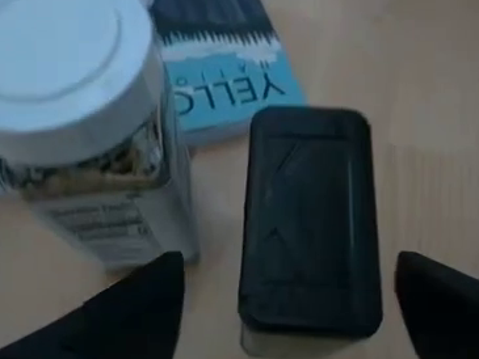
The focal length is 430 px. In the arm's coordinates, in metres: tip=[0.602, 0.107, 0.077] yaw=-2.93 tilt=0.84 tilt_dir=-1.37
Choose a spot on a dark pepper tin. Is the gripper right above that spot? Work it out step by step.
Dark pepper tin: at (306, 224)
Where the gripper would land: (292, 265)
Error right in the image ≈ 0.002 m
Error up in the image ≈ 0.004 m
Image right, in the arm's axes = (cos(yaw), sin(yaw)) = (cos(-2.93), sin(-2.93)) = (-0.978, -0.210)
Image up, in the arm's axes = (-sin(yaw), cos(yaw)) = (0.210, -0.978)
Move = error right · image right + error up · image up = 0.002 · (-0.978, -0.210) + 0.004 · (0.210, -0.978) = (-0.001, -0.004) m
New position = tip + move = (0.602, 0.107) + (-0.001, -0.004) = (0.601, 0.103) m
Distance to move = √((-0.001)² + (-0.004)²) = 0.004 m
Lined up (within 0.02 m)? 0.004 < 0.02, so yes
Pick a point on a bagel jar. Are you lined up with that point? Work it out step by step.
Bagel jar: at (63, 113)
Where the gripper would land: (292, 265)
Error right in the image ≈ -0.047 m
Error up in the image ≈ 0.016 m
Image right, in the arm's axes = (cos(yaw), sin(yaw)) = (cos(-2.93), sin(-2.93)) = (-0.978, -0.210)
Image up, in the arm's axes = (-sin(yaw), cos(yaw)) = (0.210, -0.978)
Move = error right · image right + error up · image up = -0.047 · (-0.978, -0.210) + 0.016 · (0.210, -0.978) = (0.049, -0.006) m
New position = tip + move = (0.602, 0.107) + (0.049, -0.006) = (0.651, 0.101) m
Distance to move = √(0.049² + (-0.006)²) = 0.049 m
Lined up (within 0.02 m)? 0.049 ≥ 0.02, so no
